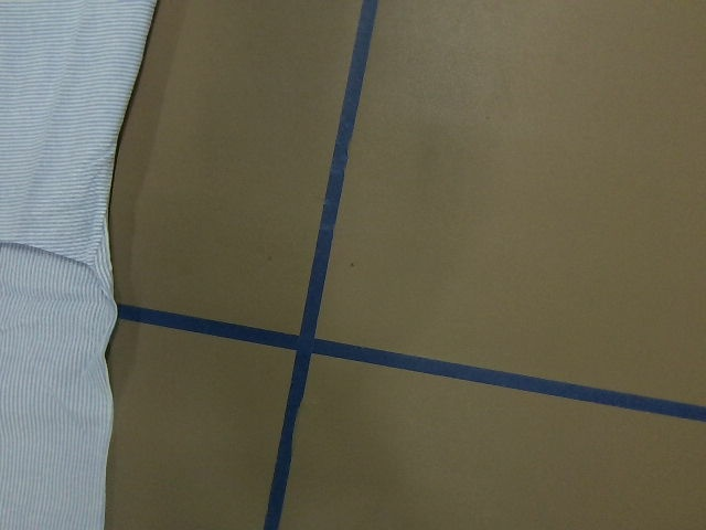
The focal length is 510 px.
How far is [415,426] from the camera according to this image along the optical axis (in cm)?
33.5

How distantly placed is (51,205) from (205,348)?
0.134m

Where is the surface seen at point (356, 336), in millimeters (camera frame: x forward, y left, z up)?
(334, -2, -48)

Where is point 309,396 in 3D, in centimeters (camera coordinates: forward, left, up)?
(33.5, 3.0, -8.8)

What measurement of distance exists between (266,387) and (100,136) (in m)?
0.193

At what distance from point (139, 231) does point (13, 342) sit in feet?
0.358

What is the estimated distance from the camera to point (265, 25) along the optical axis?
33.2cm

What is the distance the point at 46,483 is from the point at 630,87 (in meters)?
0.461

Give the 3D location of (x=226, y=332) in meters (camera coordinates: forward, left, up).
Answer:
(0.334, 0.084, -0.046)

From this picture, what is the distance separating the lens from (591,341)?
13.19 inches

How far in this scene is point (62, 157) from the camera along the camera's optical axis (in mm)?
327

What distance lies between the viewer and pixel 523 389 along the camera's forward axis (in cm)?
33.5

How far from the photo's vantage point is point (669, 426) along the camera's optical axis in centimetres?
33.6

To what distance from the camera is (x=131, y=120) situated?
0.332m

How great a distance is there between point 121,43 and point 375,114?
169 millimetres

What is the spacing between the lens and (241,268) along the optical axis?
33.4 centimetres

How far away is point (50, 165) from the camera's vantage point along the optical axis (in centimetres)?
32.8

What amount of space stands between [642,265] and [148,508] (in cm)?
36.2
